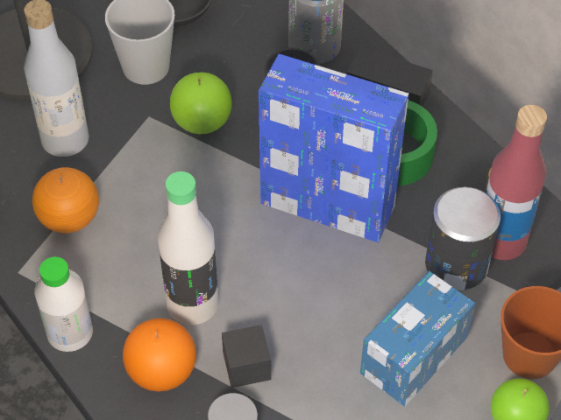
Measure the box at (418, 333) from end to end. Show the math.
Actual size ~ 13.7 cm
Edges: (374, 383), (458, 291)
Size in pixels = sqrt((458 - 374)**2 + (383 - 291)**2) = 125 px
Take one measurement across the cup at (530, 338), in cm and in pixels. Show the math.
Actual size ~ 10.2 cm
Edges: (530, 286), (530, 378)
Size in pixels = 378 - 286 = 92 px
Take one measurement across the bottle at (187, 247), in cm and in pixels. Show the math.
Actual size ~ 5.8 cm
Edges: (159, 250), (214, 245)
Size in pixels = sqrt((214 - 159)**2 + (250 - 245)**2) = 55 px
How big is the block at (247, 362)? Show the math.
Actual size ~ 6.2 cm
Edges: (241, 329), (252, 383)
Size in pixels = sqrt((252 - 241)**2 + (383 - 329)**2) = 55 px
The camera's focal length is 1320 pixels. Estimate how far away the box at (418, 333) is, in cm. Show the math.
Distance = focal length * actual size / size in pixels = 1320 * 13.7 / 125 = 144.7 cm
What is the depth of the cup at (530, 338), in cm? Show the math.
Distance = focal length * actual size / size in pixels = 1320 * 10.2 / 92 = 146.3 cm
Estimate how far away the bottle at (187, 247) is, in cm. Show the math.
Distance = focal length * actual size / size in pixels = 1320 * 5.8 / 55 = 139.2 cm
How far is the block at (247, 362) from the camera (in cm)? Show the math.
Distance = focal length * actual size / size in pixels = 1320 * 6.2 / 55 = 148.8 cm
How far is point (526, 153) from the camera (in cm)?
141.0
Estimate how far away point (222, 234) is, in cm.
157.4
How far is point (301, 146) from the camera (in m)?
1.477
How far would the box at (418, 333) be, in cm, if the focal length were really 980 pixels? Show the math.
Distance = focal length * actual size / size in pixels = 980 * 13.7 / 125 = 107.4 cm
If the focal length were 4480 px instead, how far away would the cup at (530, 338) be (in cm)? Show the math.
Distance = focal length * actual size / size in pixels = 4480 * 10.2 / 92 = 496.7 cm
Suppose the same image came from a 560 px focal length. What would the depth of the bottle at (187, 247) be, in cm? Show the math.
Distance = focal length * actual size / size in pixels = 560 * 5.8 / 55 = 59.1 cm
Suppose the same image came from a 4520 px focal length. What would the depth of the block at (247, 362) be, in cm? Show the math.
Distance = focal length * actual size / size in pixels = 4520 * 6.2 / 55 = 509.5 cm
